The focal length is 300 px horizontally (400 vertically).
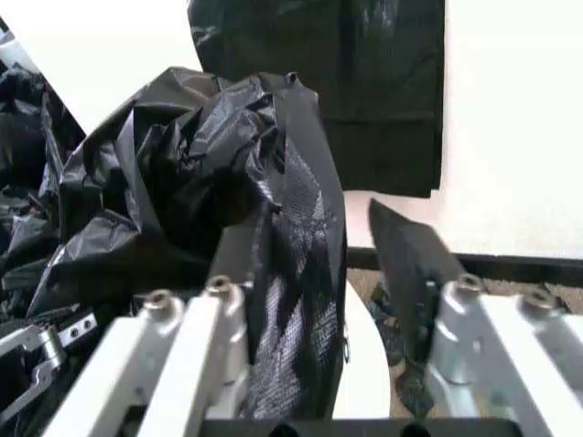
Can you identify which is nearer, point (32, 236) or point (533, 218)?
point (533, 218)

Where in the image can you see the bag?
[292, 237]

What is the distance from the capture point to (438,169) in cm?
41.5

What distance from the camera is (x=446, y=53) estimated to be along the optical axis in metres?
0.358

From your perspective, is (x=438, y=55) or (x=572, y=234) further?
(x=572, y=234)

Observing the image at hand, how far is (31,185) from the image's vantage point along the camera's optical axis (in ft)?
2.463

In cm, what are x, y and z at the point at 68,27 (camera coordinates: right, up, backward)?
(-39.6, 25.3, -51.6)

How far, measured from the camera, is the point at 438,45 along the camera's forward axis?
0.321 meters

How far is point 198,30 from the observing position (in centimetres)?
39.7

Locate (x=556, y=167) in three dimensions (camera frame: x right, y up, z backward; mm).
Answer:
(354, 51, -396)

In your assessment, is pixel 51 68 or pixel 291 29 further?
pixel 51 68

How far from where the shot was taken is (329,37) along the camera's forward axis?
355 millimetres

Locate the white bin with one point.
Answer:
(365,365)

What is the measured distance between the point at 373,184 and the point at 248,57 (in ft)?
0.762

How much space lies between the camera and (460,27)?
33.7 cm

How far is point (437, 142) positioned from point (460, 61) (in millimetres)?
75

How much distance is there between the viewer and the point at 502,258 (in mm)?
516

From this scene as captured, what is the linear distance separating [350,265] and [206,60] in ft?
1.429

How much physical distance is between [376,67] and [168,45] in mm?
332
